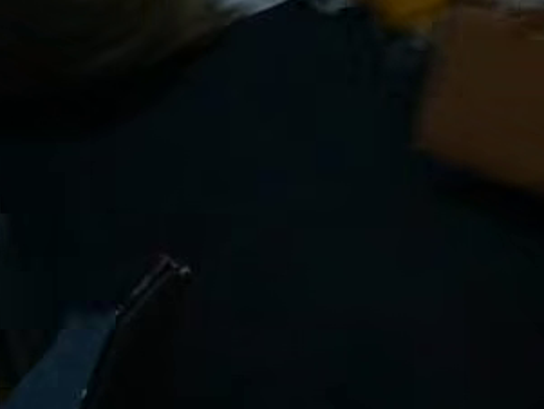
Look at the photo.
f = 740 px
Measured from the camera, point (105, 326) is 4 inches away.
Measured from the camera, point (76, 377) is 3 inches away.
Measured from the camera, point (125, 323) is 4 inches away.
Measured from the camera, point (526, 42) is 39 inches away.
